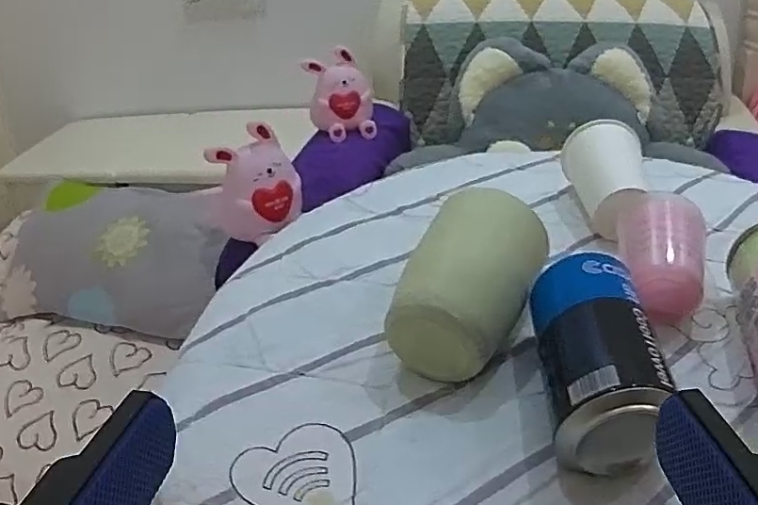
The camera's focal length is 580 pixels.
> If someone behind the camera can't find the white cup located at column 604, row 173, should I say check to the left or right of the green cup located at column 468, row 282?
right
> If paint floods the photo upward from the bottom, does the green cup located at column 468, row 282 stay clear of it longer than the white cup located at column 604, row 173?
no
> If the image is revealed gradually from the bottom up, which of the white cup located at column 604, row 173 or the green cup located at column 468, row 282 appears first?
the green cup
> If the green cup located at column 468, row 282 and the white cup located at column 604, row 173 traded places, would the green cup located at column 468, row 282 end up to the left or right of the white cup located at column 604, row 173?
right
